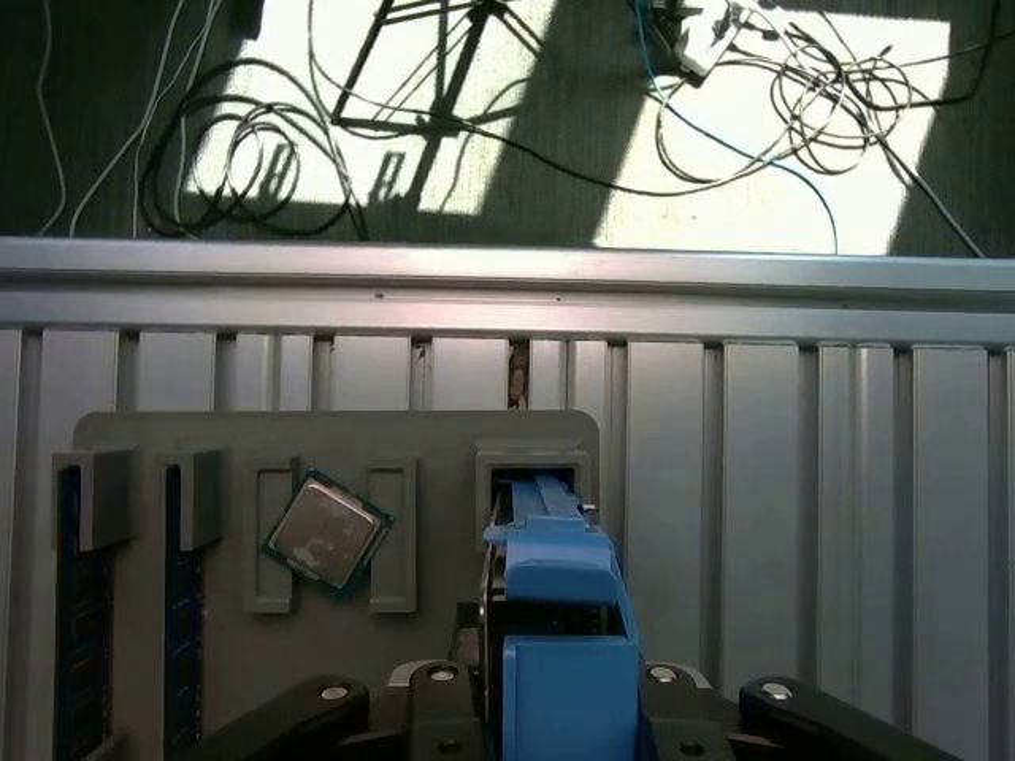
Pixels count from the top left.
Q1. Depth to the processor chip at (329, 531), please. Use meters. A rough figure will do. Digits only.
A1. 0.23

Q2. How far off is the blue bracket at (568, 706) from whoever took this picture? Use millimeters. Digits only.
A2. 99

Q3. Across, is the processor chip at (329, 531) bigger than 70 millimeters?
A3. No

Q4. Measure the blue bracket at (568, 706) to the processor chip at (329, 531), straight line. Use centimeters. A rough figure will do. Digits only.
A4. 15

